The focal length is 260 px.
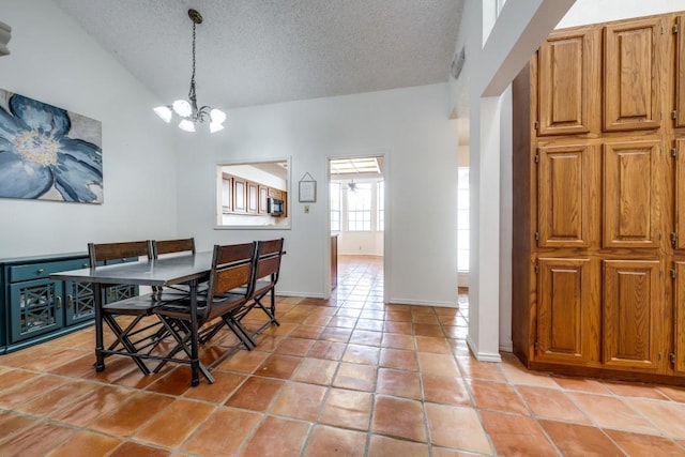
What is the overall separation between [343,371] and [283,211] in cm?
578

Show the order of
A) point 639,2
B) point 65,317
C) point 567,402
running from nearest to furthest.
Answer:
1. point 567,402
2. point 639,2
3. point 65,317

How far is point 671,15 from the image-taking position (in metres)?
1.56

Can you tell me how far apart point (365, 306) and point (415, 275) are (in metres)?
0.76

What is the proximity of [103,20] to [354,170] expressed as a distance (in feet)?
17.7

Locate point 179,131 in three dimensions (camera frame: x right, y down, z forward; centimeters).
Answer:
(-255, -152, 402)

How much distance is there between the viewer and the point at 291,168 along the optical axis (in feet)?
11.9

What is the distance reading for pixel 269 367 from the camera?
6.02 ft

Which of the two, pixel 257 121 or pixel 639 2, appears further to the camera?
pixel 257 121

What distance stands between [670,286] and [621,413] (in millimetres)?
851

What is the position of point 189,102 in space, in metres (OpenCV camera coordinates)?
(-1.50, -1.25, 2.54)

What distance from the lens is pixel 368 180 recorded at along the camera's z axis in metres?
8.09

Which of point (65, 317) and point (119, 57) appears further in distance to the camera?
point (119, 57)

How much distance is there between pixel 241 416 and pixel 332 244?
8.94 feet

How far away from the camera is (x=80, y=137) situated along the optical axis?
287 cm

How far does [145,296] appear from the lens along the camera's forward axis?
6.75 ft

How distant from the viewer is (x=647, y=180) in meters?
1.60

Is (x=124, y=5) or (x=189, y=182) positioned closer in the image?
(x=124, y=5)

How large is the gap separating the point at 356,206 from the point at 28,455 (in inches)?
301

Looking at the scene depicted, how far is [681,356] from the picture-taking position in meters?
1.57

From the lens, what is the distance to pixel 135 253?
2.17 meters

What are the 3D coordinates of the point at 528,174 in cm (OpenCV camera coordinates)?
(129, -37, 179)

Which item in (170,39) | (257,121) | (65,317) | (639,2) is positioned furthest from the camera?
(257,121)
